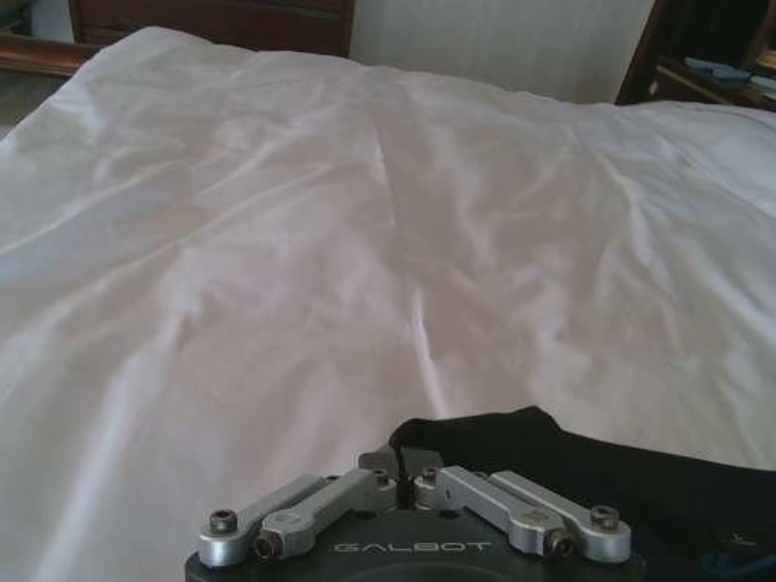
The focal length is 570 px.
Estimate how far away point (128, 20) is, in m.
2.228
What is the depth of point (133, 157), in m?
0.624
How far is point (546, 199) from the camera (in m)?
0.721
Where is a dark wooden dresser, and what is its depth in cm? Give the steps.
Position in the image: (261, 12)
Opposite edges: (71, 15), (352, 15)
Span in the image = 352 - 71 = 281 px
True span ≈ 109.7 cm
Depth = focal length × true span / span in the image = 570 × 109.7 / 281 = 222.5 cm
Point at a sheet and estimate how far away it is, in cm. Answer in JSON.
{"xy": [232, 261], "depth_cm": 49.1}
